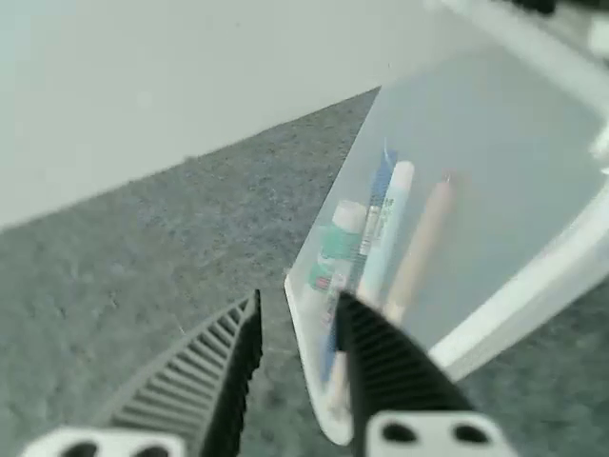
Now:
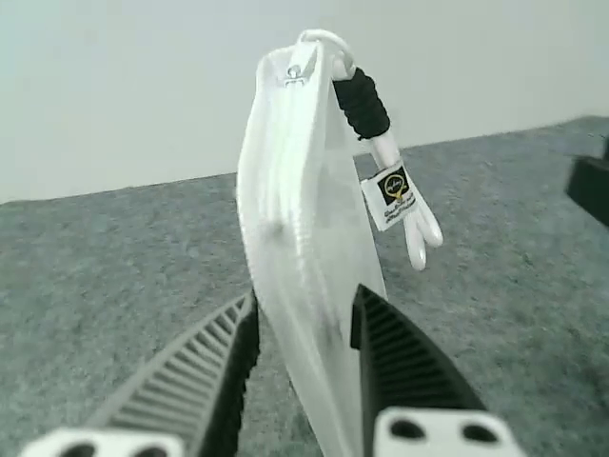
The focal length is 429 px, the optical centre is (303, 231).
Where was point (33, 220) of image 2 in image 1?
out of view
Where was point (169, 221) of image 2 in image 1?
[53, 249]
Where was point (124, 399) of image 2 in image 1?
on the gripper
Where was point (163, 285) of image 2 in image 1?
[56, 319]
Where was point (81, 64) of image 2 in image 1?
out of view
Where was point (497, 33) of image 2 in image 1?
out of view
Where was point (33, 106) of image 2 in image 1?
out of view
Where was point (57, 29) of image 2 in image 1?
out of view
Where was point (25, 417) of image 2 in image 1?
out of view
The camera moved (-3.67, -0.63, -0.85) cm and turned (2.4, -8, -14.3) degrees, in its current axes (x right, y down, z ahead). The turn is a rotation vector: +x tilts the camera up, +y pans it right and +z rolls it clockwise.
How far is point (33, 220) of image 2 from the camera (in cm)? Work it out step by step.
Same point in image 1: out of view, so can't triangulate
Estimated depth ~ 41.9 cm
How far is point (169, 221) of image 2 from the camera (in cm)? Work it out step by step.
Same point in image 1: (53, 249)
Lens distortion: small
Corrected for the turn = (53, 249) rotated by (-2.4, 8, 14.3) degrees = (128, 214)
Disparity in x = 128 - 169 = -41 px
Pixels from centre = 128 - 303 = -175 px
Depth = (focal length * move right - pixels from centre * move ahead) / disparity = (429 * (-3.67) - (-175) * (-0.85)) / (-41) = (-1574.43 - 148.75) / (-41) = -1723.18 / (-41) = 42.0 cm
